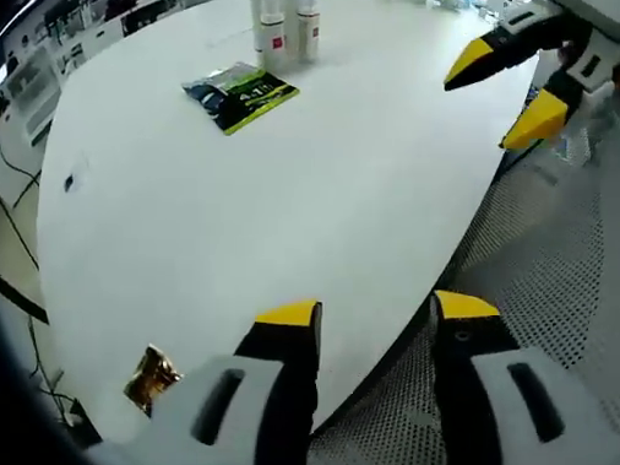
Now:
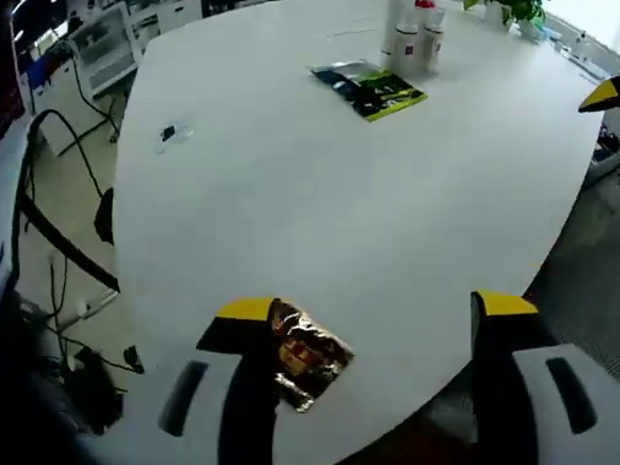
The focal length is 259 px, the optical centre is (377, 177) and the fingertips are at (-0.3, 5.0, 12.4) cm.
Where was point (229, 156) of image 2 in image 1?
[110, 197]
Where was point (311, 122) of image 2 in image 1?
[176, 146]
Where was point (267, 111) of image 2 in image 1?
[142, 141]
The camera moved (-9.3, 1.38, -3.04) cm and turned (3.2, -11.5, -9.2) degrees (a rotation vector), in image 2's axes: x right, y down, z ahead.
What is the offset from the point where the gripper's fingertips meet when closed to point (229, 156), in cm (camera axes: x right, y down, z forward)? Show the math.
Same point in image 1: (110, 197)
Lens distortion: too large to triangulate
Depth by eye ≈ 24.8 cm
Right of the camera ≈ -16.0 cm
Down from the camera ≈ -2.3 cm
From the fingertips = (right, down, depth) − fingertips = (-16.0, -2.3, 24.8) − (-0.3, 5.0, 12.4) = (-15.7, -7.3, 12.4) cm
Between the fingers? no
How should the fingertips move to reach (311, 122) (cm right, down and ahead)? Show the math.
Same point in image 1: (176, 146)
Lens distortion: too large to triangulate
Depth by eye ≈ 29.8 cm
Right of the camera ≈ -7.8 cm
Down from the camera ≈ -6.7 cm
From the fingertips = (right, down, depth) − fingertips = (-7.8, -6.7, 29.8) − (-0.3, 5.0, 12.4) = (-7.5, -11.7, 17.4) cm
Between the fingers? no
